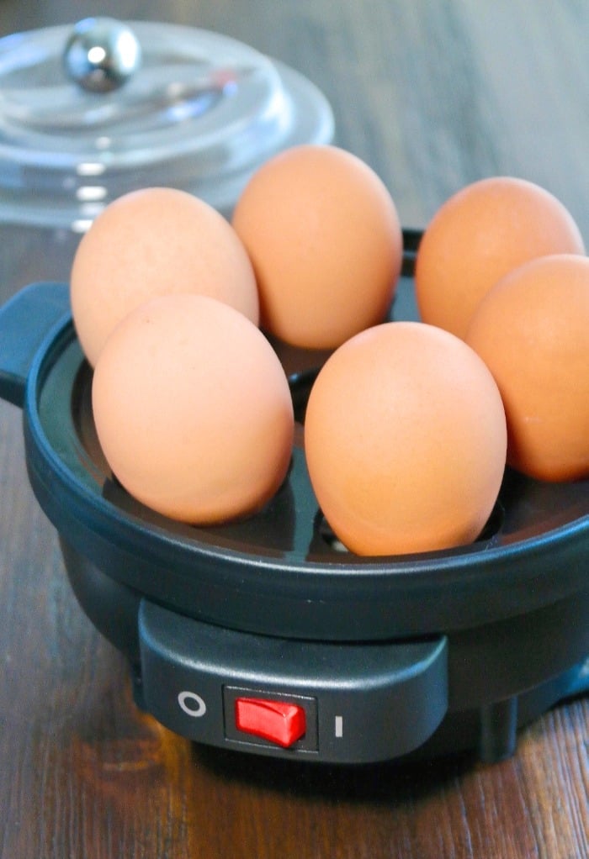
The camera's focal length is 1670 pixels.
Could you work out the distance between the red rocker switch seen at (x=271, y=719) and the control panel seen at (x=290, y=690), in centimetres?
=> 1.0 centimetres
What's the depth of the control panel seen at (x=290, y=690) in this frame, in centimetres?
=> 35.4 centimetres
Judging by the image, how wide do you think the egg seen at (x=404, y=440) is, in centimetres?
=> 4.4 centimetres
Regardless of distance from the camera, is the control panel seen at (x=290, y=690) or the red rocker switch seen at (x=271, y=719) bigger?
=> The control panel
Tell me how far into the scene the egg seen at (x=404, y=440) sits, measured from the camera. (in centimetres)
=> 35.7 centimetres
